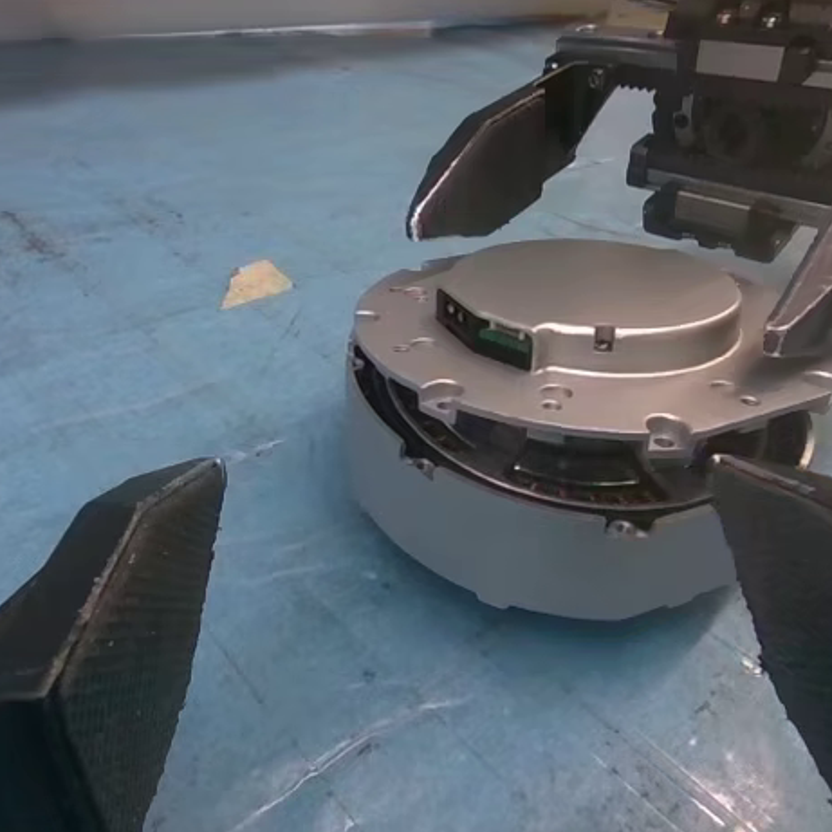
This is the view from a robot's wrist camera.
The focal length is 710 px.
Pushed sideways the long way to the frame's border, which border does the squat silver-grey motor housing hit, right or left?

left

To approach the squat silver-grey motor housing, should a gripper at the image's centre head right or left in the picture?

right

